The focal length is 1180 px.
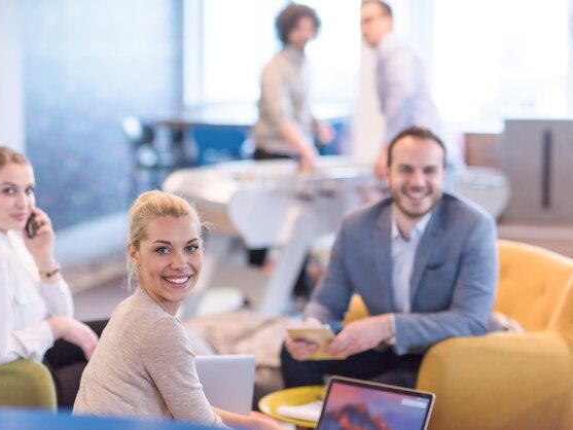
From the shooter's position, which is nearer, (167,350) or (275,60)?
(167,350)

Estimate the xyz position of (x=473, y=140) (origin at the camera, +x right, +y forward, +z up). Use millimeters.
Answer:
(1299, 8163, 517)

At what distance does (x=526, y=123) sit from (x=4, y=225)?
3.62m

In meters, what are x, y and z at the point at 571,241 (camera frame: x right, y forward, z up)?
(1.37, 5.66, -0.13)

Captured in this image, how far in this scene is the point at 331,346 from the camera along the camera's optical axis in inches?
131

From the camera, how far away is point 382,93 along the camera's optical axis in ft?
17.1

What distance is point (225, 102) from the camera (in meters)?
11.3

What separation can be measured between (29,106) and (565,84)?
4.12m

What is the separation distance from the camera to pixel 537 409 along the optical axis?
326 cm

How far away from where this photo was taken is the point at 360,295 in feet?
11.9

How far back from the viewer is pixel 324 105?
417 inches

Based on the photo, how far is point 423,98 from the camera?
16.6ft

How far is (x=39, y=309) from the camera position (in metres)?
3.18

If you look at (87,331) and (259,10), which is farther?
(259,10)

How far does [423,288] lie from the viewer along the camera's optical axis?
346 centimetres

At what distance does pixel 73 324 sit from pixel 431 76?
694 cm

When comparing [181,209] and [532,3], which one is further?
[532,3]

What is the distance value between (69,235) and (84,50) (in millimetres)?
1459

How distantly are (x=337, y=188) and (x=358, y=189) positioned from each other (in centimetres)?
13

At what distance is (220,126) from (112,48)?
1069 millimetres

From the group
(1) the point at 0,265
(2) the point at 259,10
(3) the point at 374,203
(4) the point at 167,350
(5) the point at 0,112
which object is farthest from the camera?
(2) the point at 259,10

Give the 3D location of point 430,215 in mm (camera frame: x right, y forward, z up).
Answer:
(426, 3481, -2)

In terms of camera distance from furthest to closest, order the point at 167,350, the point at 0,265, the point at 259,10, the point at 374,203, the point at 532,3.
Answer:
the point at 259,10 > the point at 532,3 > the point at 374,203 > the point at 0,265 > the point at 167,350
